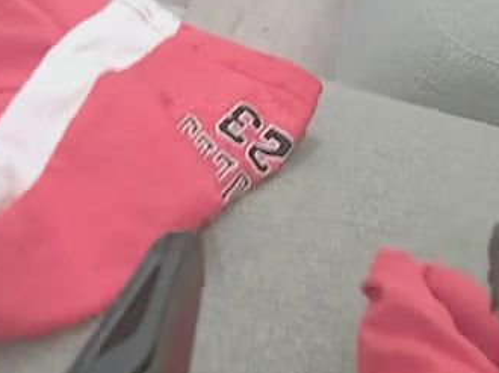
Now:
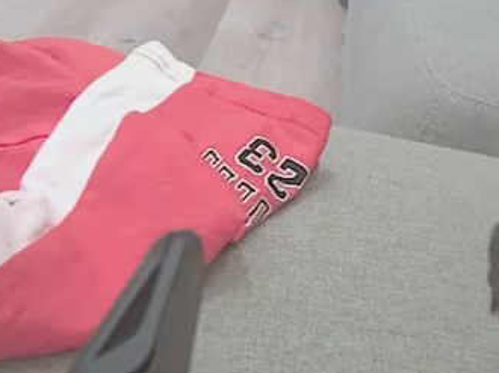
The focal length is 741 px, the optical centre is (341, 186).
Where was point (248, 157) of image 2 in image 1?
[230, 126]
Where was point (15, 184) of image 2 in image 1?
out of view
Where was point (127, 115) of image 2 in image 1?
[103, 73]
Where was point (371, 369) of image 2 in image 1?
[340, 370]
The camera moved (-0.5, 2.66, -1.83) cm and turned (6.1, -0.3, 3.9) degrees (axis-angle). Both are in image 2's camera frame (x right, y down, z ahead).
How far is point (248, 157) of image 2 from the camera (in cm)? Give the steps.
In image 1: (230, 126)
Lens distortion: small
With the camera's turn undone = (230, 126) rotated by (-6.1, 0.3, -3.9) degrees = (233, 213)
Disparity in y = 213 - 157 = 56 px
Pixels from centre = 213 - 186 = 27 px
Depth = (focal length · move down - pixels from centre · move ahead) / disparity = (741 · 2.66 - 27 · (-1.83)) / 56 = (1971.06 - (-49.41)) / 56 = 2020.47 / 56 = 36.1 cm
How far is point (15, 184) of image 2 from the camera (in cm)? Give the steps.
In image 1: out of view, so can't triangulate
Depth by eye ≈ 31.9 cm
